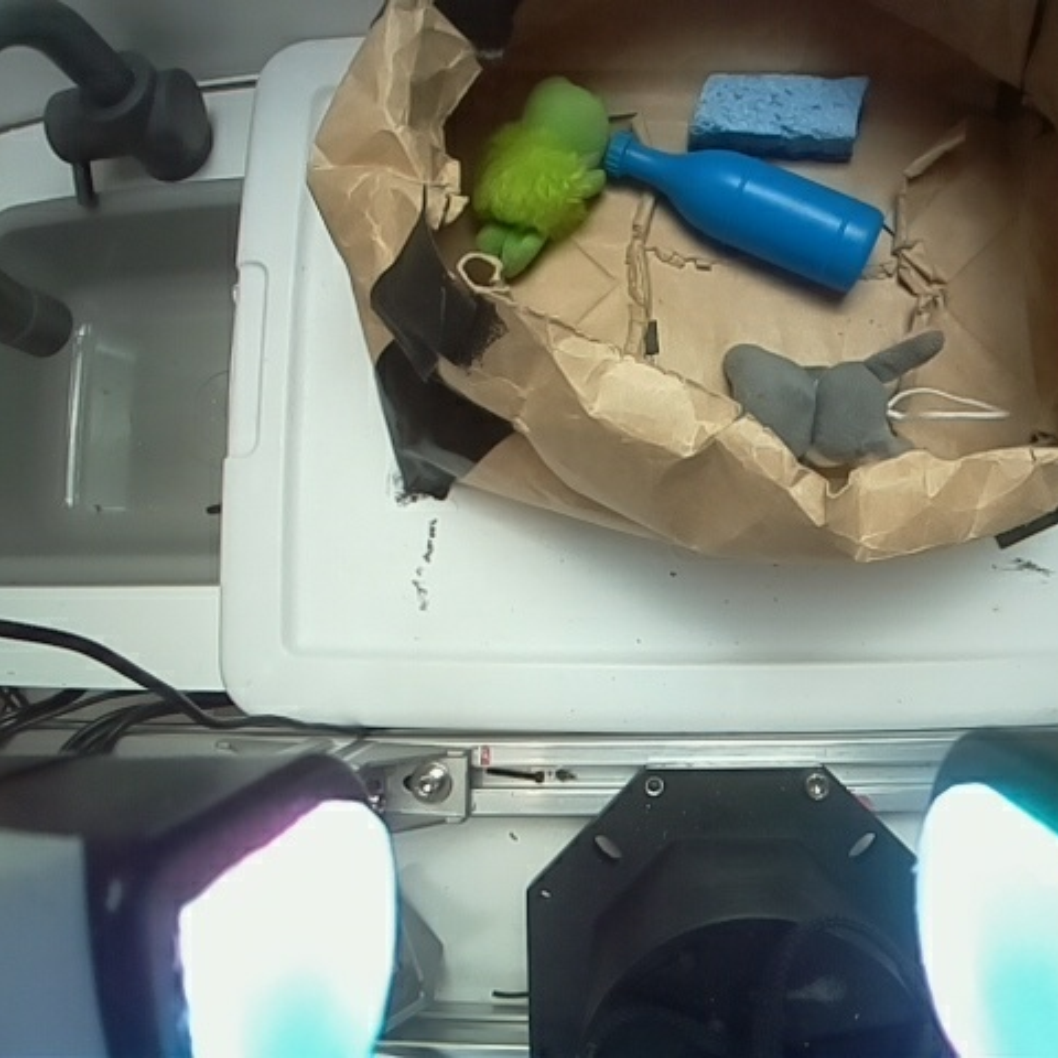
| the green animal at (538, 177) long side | 7.4 centimeters |
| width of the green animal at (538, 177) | 4.6 centimeters |
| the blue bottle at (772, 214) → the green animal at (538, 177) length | 9.2 centimeters |
